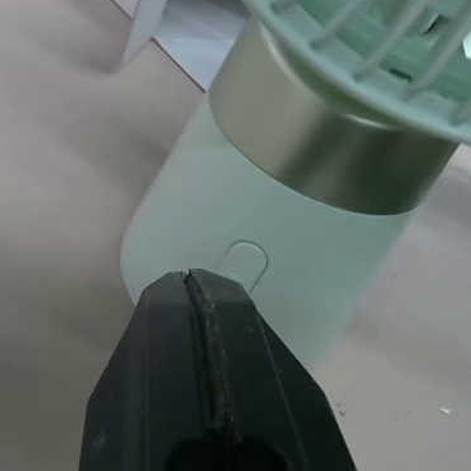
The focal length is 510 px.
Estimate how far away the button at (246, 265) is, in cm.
14.0
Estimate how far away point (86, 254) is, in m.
0.165
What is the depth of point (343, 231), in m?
0.128
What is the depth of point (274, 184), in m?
0.126
